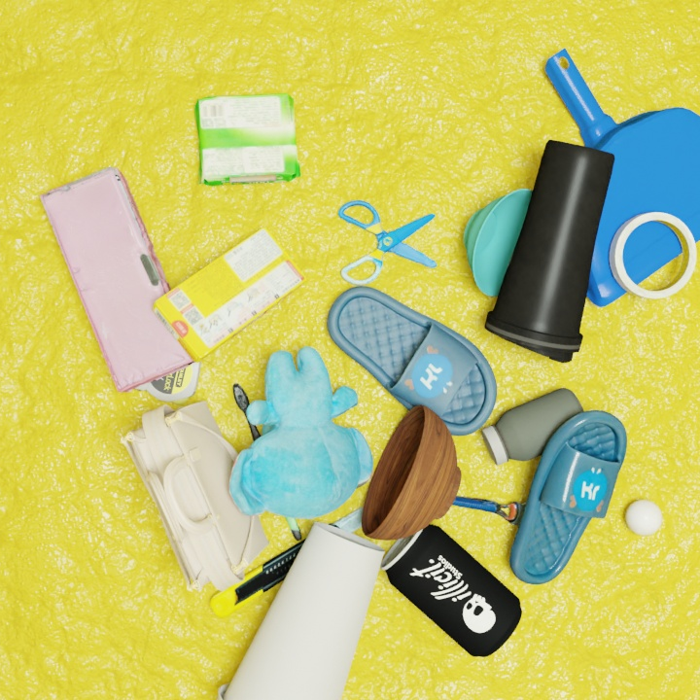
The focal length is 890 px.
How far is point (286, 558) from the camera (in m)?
0.972
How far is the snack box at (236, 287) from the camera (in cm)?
95.1
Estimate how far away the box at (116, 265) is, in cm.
95.2
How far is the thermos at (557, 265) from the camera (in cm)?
94.2
